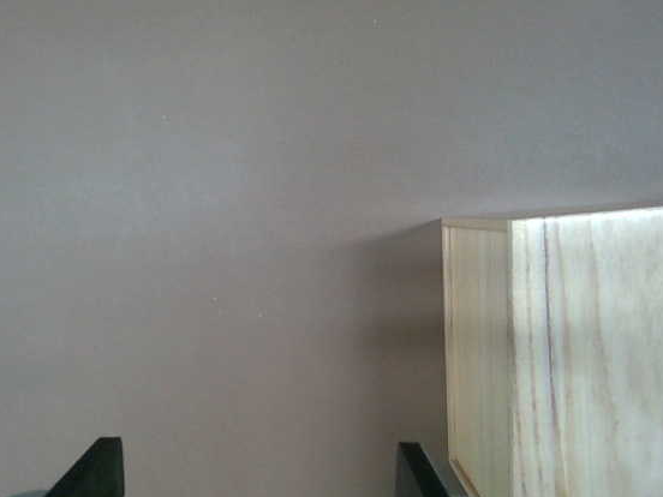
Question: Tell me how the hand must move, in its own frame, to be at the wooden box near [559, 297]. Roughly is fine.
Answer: 247 mm to the right, 37 mm up and 247 mm forward.

